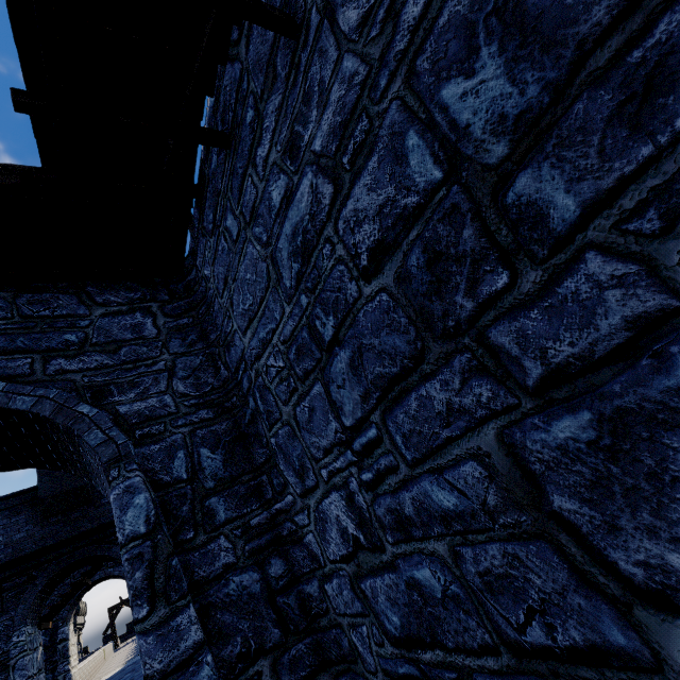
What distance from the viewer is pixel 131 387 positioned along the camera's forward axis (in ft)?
14.5

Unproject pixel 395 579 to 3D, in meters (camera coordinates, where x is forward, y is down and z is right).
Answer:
(2.54, 1.79, 0.42)

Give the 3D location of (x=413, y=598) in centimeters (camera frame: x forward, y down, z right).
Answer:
(241, 184, 52)

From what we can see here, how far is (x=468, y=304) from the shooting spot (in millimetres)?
1718

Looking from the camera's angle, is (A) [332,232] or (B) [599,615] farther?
(A) [332,232]

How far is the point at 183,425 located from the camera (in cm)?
441

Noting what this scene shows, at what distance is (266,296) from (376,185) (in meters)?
1.85

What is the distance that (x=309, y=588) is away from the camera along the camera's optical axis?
3703 mm

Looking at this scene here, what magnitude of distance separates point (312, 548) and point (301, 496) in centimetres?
55

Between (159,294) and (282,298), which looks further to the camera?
(159,294)

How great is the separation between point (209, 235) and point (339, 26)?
314cm

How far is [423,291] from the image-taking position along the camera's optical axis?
1.93 m

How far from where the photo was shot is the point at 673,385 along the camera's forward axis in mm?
1154

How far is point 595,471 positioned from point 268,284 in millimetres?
2952

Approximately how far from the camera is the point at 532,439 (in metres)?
1.56

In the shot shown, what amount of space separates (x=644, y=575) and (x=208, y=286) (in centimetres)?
516

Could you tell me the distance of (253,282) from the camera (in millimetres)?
3754

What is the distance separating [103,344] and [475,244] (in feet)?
16.0

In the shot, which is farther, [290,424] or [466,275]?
[290,424]

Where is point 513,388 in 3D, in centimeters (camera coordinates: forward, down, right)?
(160, 23, 82)

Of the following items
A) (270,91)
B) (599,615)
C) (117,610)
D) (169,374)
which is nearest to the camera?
(599,615)

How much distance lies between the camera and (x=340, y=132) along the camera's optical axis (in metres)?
2.27

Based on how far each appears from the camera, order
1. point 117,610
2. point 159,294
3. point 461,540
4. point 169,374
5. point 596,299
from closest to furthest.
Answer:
1. point 596,299
2. point 461,540
3. point 169,374
4. point 159,294
5. point 117,610
